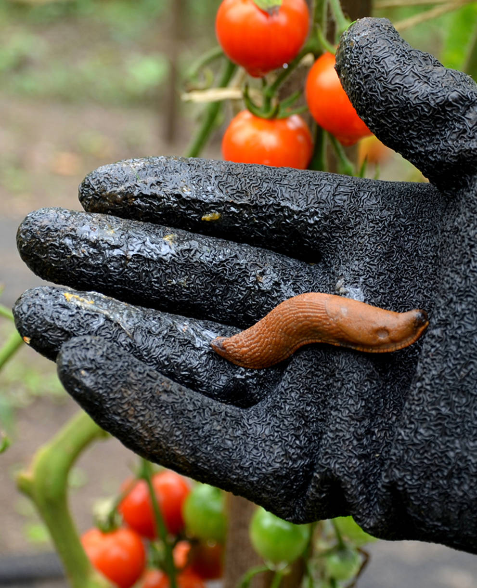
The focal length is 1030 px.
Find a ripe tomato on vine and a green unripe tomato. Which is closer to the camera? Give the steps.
Ripe tomato on vine: pixel (332, 103), depth: about 40.6 cm
Green unripe tomato: pixel (277, 537), depth: about 44.8 cm
Comparison: 40.6 < 44.8
Closer to the camera: ripe tomato on vine
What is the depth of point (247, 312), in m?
0.406
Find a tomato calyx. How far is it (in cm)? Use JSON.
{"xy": [274, 106], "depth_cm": 43.0}
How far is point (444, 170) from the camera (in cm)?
37.0
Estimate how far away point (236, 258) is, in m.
0.402
